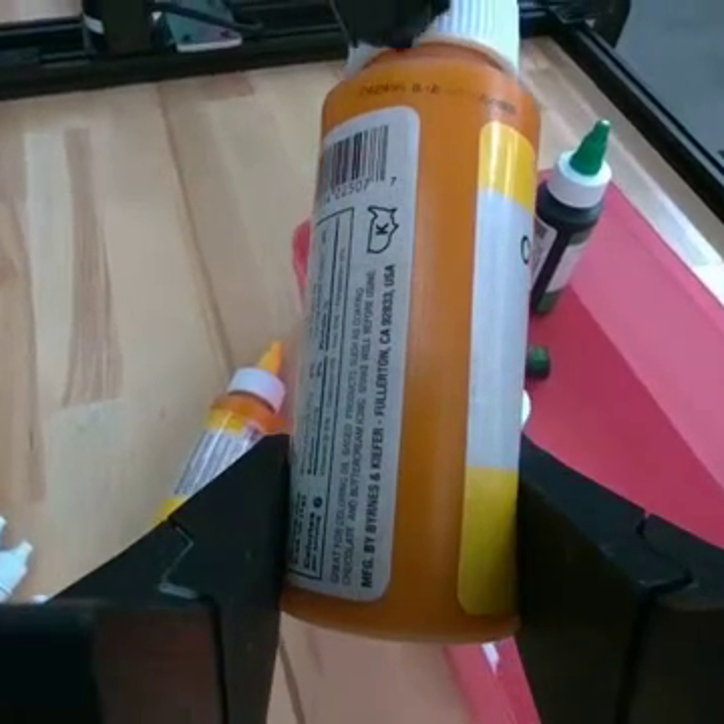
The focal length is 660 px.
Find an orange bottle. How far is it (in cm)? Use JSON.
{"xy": [409, 389], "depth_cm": 8.3}
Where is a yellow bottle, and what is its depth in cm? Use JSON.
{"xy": [244, 419], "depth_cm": 29.8}
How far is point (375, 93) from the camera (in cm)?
9.1
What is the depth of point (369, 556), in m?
0.081
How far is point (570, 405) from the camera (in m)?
0.351
